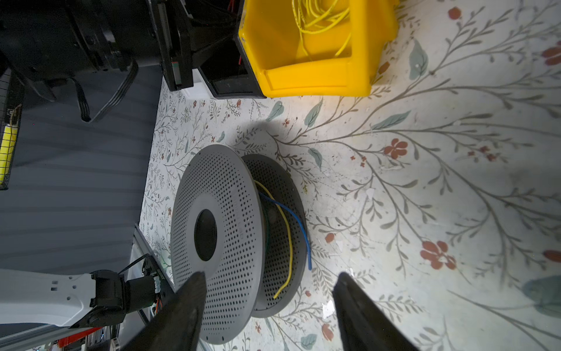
From the fingertips, how far forward (along the gripper axis) is the grey perforated spool at (267, 172)?

~0.168 meters.

Find the left/right offset of the glossy yellow bin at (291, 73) relative to the tips of the gripper.

0.022 meters to the right.

Along the gripper's forward direction, how far do the fingertips have left to the glossy yellow bin?

~0.149 meters.

